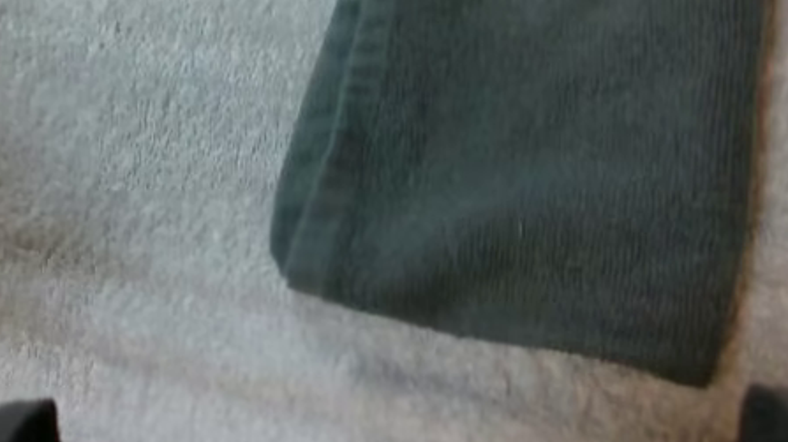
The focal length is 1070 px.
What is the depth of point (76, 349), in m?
0.412
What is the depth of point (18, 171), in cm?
44.1
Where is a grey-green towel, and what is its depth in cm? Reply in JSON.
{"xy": [517, 166], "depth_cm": 36.1}
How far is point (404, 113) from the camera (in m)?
0.378
